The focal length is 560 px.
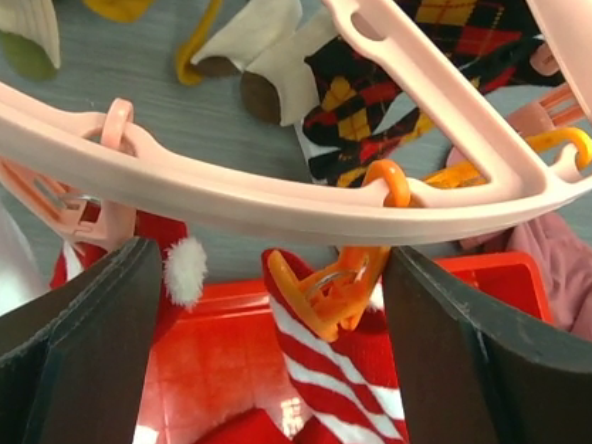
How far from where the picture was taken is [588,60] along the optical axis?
165 millimetres

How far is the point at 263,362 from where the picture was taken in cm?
51.3

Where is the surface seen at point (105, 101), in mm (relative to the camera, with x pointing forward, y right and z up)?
(522, -182, 116)

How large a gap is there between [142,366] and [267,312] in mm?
396

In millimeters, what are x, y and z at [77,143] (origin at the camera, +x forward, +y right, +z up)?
(94, -38, 13)

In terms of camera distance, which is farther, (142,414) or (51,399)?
(142,414)

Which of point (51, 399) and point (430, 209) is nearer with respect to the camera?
point (51, 399)

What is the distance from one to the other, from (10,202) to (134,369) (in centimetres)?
40.3

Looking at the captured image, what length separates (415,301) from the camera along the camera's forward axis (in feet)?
0.39

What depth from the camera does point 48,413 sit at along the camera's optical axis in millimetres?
79

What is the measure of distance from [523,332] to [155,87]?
0.52 m

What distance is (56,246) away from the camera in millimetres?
474

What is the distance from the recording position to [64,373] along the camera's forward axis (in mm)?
84

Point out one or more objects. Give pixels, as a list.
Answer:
- hanger (254, 189)
- orange peg (324, 282)

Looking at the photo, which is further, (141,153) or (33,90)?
(33,90)

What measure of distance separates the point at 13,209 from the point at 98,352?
422 millimetres

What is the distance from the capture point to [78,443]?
0.302 ft

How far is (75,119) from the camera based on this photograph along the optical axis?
0.10 meters
